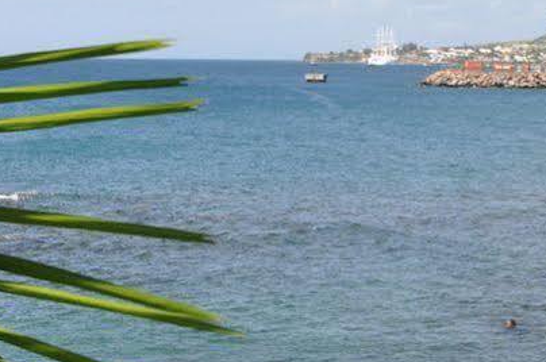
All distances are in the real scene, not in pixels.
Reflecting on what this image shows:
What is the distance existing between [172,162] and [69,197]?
737 inches

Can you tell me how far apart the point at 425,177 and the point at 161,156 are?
19.3m

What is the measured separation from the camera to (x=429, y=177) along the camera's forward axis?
65.0 m

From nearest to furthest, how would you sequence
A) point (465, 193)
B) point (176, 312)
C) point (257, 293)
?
1. point (176, 312)
2. point (257, 293)
3. point (465, 193)

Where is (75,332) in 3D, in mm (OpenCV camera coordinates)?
(-4396, 3401, 30700)

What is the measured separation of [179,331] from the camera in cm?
3036

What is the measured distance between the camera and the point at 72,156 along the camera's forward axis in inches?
3098

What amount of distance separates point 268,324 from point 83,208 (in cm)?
2233

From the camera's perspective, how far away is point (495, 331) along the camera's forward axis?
30267mm

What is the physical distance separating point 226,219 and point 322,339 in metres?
20.3

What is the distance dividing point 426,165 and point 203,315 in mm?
70714

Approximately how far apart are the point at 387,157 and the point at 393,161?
311cm

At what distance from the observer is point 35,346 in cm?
162

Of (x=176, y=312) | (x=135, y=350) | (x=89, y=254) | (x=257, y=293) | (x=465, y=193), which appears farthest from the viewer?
(x=465, y=193)

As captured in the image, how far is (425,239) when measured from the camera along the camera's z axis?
44.0 metres

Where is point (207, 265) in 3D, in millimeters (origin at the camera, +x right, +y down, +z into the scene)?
(-1888, 2459, 39583)

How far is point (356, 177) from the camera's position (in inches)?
2564

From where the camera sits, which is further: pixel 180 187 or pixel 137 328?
pixel 180 187

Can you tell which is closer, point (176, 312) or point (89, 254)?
point (176, 312)

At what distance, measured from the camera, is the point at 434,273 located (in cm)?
3740

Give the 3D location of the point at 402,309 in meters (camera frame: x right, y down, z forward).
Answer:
(3.13, 3.14, 32.60)

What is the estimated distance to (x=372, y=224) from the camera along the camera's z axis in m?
47.7

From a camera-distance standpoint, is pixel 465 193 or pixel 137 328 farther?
pixel 465 193
